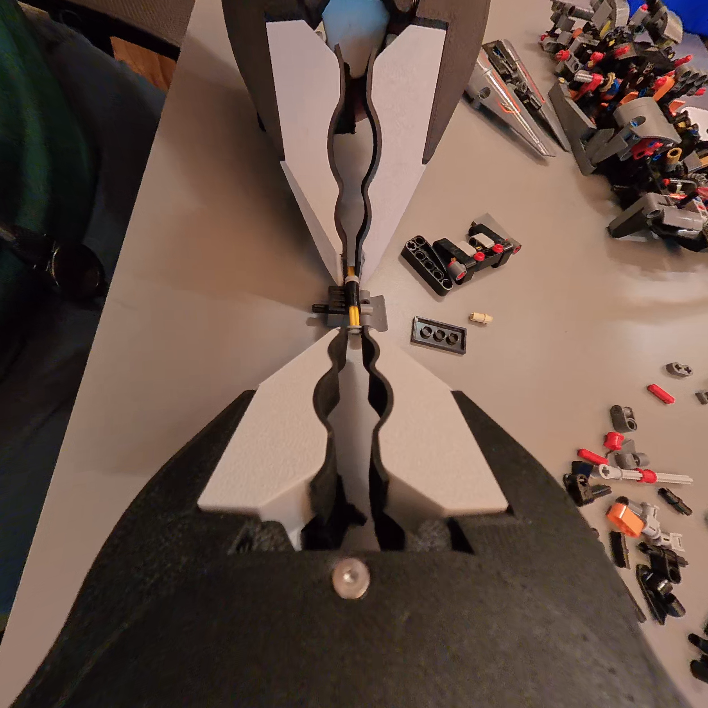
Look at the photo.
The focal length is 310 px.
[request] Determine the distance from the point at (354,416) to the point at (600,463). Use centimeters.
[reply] Approximately 13.7 centimeters
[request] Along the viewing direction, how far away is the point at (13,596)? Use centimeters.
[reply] Approximately 20.7 centimeters
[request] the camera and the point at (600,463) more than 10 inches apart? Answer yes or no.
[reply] No
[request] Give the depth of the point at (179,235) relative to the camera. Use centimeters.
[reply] Approximately 17.3 centimeters
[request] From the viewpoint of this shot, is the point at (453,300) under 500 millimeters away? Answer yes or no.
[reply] Yes
